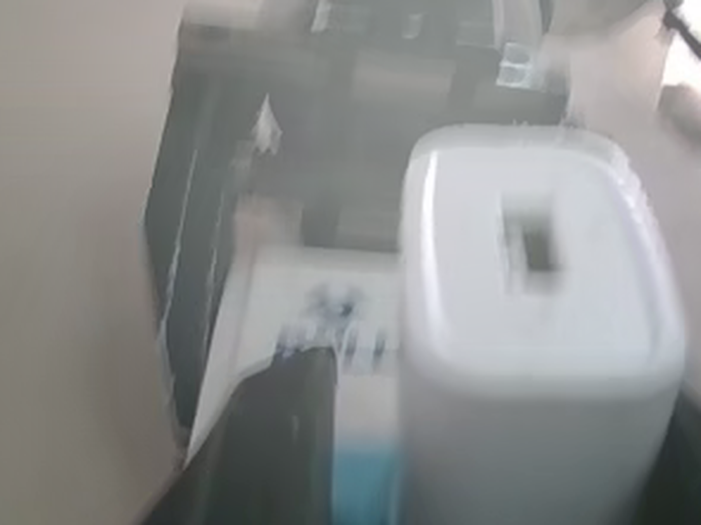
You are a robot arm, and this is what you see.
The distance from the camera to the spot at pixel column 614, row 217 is 3.6 in.
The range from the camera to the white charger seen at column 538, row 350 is 3.1 in.
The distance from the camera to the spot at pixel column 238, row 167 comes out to 7.0 in.
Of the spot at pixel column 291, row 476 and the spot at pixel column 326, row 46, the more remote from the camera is the spot at pixel column 326, row 46.
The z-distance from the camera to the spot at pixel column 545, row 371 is 3.0 in.
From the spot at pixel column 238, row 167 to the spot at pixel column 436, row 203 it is 3.5 in.
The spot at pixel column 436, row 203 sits 3.7 in from the camera.
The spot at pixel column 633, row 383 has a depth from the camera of 3.0 in.
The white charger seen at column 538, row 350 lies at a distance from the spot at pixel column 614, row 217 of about 0.8 in.
